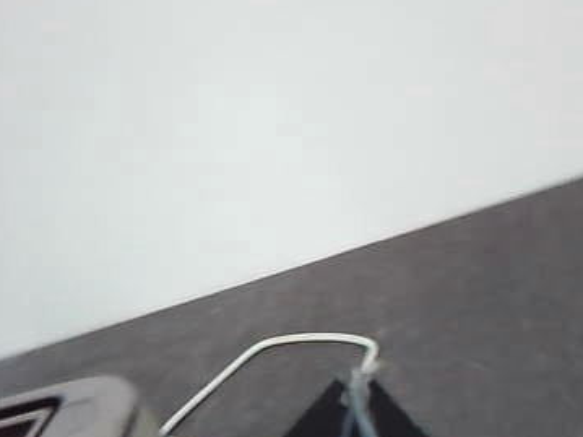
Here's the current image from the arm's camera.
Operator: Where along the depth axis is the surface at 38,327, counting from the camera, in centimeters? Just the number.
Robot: 95.6
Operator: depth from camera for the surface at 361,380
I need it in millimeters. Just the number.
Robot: 126
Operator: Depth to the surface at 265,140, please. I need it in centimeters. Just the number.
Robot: 81.8
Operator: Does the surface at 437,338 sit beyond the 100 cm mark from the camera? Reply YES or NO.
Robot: NO.
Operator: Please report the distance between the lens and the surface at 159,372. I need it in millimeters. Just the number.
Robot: 780
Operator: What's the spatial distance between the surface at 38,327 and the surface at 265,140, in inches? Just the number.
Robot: 15.4
